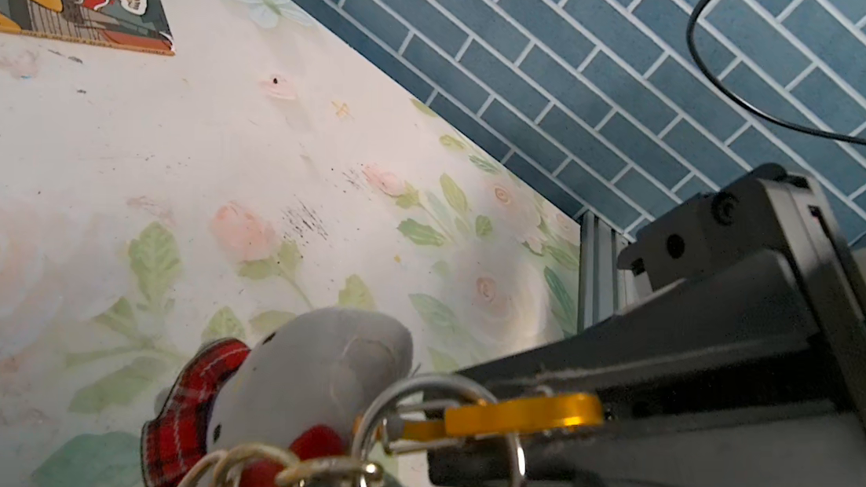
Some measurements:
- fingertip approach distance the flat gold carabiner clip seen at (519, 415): 0.008 m
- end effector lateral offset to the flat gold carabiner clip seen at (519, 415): right by 0.012 m
